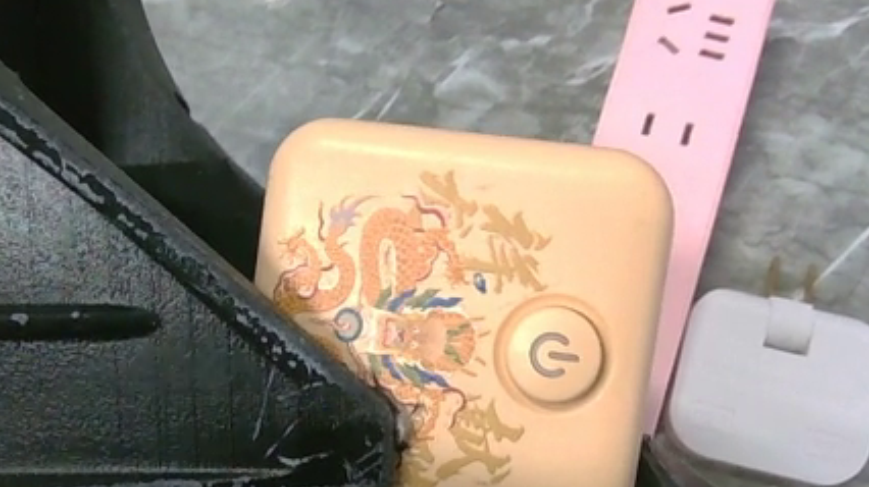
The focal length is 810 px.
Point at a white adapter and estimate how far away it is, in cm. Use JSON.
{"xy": [780, 384], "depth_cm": 25.5}
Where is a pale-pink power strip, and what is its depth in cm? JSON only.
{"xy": [702, 7], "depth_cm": 26.2}
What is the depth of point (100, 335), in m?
0.10
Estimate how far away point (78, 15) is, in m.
0.16
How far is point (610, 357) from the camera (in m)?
0.10
